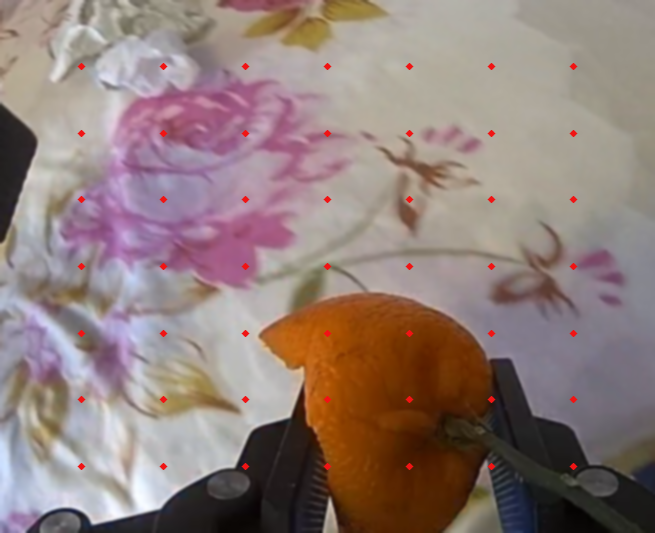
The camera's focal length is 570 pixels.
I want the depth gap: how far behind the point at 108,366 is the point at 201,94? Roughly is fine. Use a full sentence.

The front-to-back separation from the point at 108,366 back to the point at 201,94 is 5 cm.

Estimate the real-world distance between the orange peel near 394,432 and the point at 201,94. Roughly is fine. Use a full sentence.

A straight line from the orange peel near 394,432 to the point at 201,94 would be 26 cm long.

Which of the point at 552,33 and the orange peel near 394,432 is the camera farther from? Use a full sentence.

Between the point at 552,33 and the orange peel near 394,432, the one lying at greater depth is the point at 552,33.

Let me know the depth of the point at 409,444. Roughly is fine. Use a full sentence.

Seen from the camera, the point at 409,444 lies at a depth of 9 cm.

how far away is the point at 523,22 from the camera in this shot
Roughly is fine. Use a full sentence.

The distance between the lens and the point at 523,22 is 26 cm.

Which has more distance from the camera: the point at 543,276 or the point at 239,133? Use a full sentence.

Of the point at 239,133 and the point at 543,276, the more remote from the camera is the point at 239,133.

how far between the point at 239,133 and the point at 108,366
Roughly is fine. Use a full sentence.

The distance of the point at 239,133 from the point at 108,366 is about 13 cm.

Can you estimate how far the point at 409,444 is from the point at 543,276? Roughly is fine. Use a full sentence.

The real-world distance between the point at 543,276 and the point at 409,444 is approximately 13 cm.

